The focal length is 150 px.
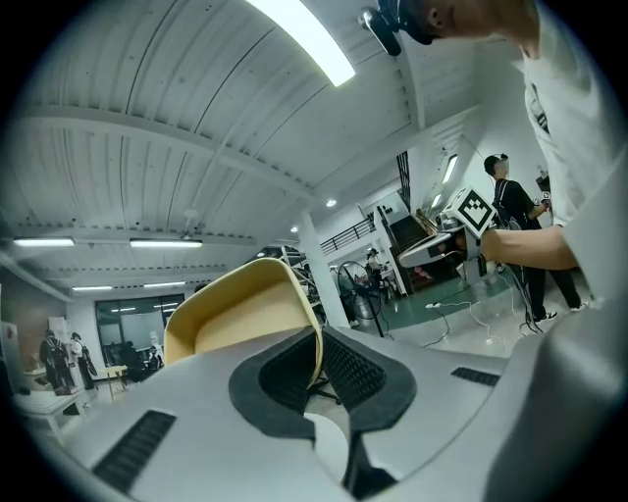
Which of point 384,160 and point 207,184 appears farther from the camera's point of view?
point 384,160

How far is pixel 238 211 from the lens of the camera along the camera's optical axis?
251.1 centimetres

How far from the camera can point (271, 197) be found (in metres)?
2.518

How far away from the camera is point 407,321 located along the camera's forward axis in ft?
6.491

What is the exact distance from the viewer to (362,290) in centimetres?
183.3

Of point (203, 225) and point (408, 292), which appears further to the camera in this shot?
point (408, 292)

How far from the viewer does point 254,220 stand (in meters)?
2.970

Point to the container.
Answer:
[236, 315]

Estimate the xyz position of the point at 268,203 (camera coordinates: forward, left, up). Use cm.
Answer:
(263.6, 91.5, 91.1)

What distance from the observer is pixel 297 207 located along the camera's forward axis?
2.870m

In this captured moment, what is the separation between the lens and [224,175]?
5.533ft

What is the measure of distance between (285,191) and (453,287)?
145.27 inches

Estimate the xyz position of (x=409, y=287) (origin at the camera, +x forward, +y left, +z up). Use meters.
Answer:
(3.430, -2.384, -0.928)

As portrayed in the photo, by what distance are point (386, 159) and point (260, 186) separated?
6.810 ft

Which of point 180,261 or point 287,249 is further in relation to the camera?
point 180,261

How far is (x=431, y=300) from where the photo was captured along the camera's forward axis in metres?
2.285

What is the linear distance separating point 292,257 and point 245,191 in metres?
1.335

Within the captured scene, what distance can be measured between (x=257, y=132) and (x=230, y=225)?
201.6 centimetres
